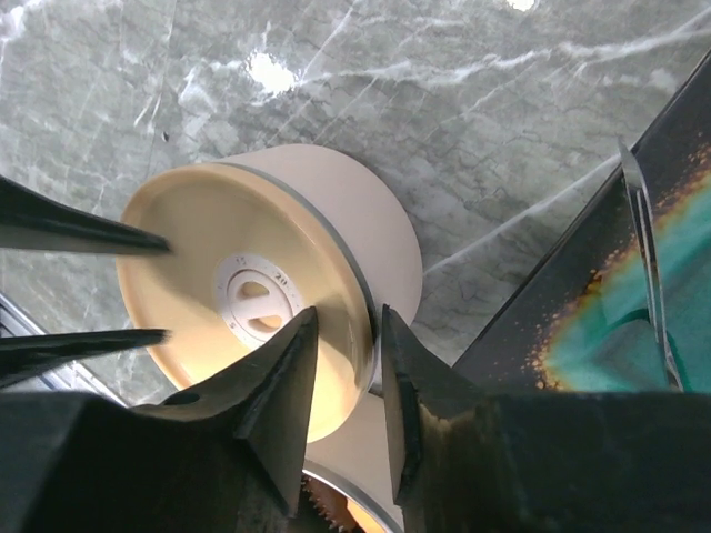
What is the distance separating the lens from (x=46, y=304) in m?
0.377

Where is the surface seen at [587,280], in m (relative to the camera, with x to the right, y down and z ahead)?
(0.078, 0.006, 0.151)

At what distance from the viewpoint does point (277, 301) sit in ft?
0.501

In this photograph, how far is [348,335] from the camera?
14.0 cm

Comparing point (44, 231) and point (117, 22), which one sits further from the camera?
point (117, 22)

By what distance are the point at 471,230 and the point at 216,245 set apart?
0.337ft

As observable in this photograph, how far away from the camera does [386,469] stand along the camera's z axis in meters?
0.199

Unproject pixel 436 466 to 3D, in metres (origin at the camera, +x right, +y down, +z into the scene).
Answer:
(0.008, 0.024, 0.051)

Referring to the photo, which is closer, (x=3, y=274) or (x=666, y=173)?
(x=666, y=173)

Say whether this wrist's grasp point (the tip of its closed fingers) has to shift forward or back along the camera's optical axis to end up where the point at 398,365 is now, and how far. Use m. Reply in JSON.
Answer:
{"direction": "back", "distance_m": 0.055}

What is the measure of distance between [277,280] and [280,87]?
10.0 cm

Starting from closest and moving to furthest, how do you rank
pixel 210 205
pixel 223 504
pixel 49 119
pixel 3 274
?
pixel 223 504, pixel 210 205, pixel 49 119, pixel 3 274

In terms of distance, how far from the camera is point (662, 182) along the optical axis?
0.129 metres

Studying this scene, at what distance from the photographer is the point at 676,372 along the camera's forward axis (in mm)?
159

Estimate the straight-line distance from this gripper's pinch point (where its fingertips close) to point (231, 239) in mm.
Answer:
48

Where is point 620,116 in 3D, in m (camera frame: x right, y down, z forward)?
(0.087, -0.050, 0.146)

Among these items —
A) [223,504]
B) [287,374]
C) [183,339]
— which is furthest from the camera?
[183,339]

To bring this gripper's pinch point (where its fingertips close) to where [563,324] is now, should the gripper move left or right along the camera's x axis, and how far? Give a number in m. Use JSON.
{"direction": "right", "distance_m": 0.080}

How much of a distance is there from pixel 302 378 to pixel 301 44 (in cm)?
14.4

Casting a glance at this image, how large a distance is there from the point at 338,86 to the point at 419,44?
39 millimetres

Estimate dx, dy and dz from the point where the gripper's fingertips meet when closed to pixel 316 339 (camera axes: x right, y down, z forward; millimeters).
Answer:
(-10, 5, -13)

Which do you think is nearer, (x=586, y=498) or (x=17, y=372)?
(x=586, y=498)

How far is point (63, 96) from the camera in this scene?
0.865 ft

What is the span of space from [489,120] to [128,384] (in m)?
0.354

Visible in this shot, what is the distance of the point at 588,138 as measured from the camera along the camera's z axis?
153 mm

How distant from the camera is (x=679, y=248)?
5.56 inches

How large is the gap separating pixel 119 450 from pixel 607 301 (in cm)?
16.0
